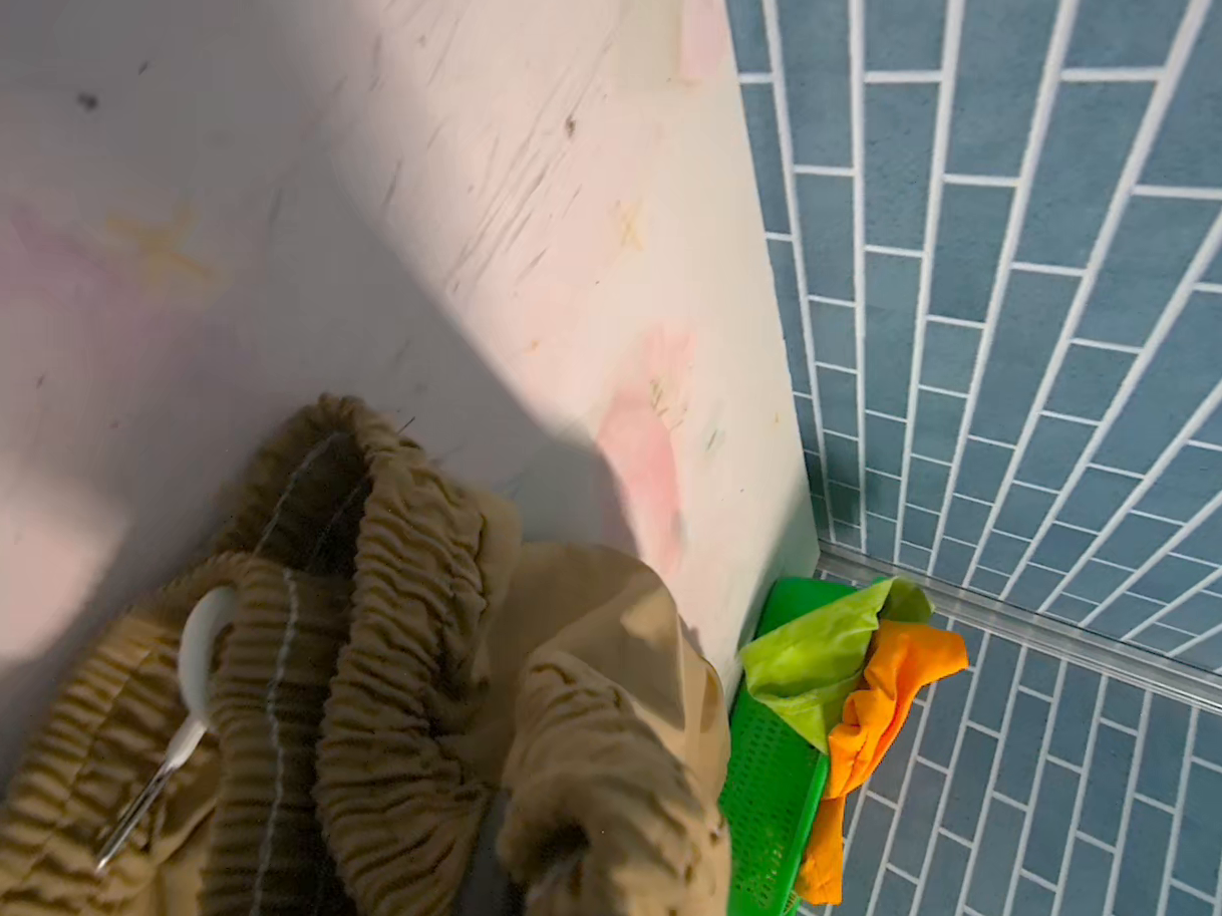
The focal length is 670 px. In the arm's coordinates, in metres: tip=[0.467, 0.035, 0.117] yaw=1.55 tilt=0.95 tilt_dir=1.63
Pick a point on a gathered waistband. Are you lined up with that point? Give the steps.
Gathered waistband: pixel (386, 656)
Spot straight below the gripper: (142, 558)
Error right in the picture ≈ 0.017 m
Error up in the picture ≈ -0.009 m
Picture right, in the arm's axes = (cos(yaw), sin(yaw)) = (cos(1.55), sin(1.55)) = (0.021, 1.000)
Picture up, in the arm's axes = (-sin(yaw), cos(yaw)) = (-1.000, 0.021)
Move = error right · picture right + error up · picture up = 0.017 · (0.021, 1.000) + (-0.009) · (-1.000, 0.021) = (0.009, 0.017) m
Target = tip + move = (0.467, 0.035) + (0.009, 0.017) = (0.476, 0.052) m
Distance to move = √(0.009² + 0.017²) = 0.019 m
Lined up (within 0.02 m)? 0.019 < 0.02, so yes
